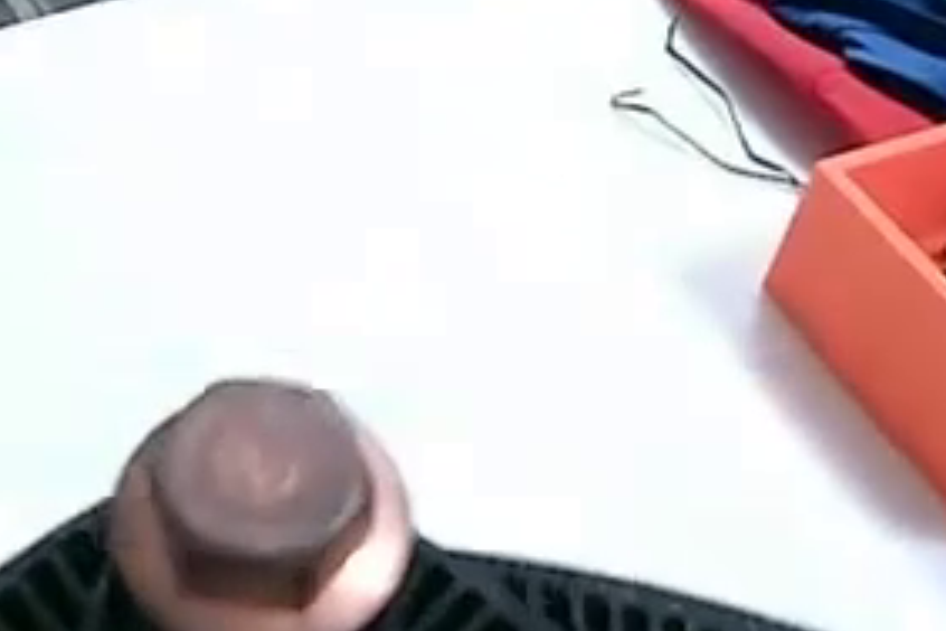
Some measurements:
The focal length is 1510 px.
Operator: What's the actual width across the bolt @ x=256, y=468?
Robot: 0.6 in or so.
Operator: Range to the bolt @ x=256, y=468?
Robot: 4.6 in, roughly.
